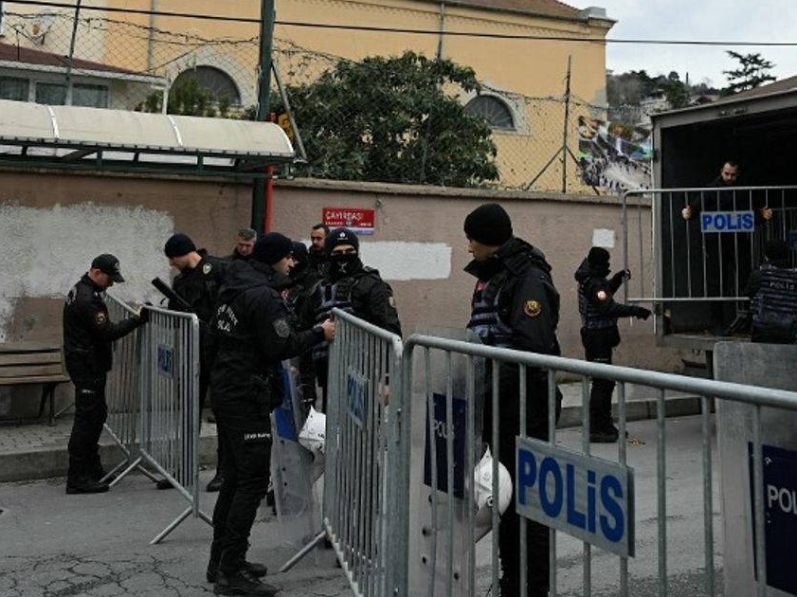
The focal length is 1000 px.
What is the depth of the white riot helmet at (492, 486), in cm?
323.4
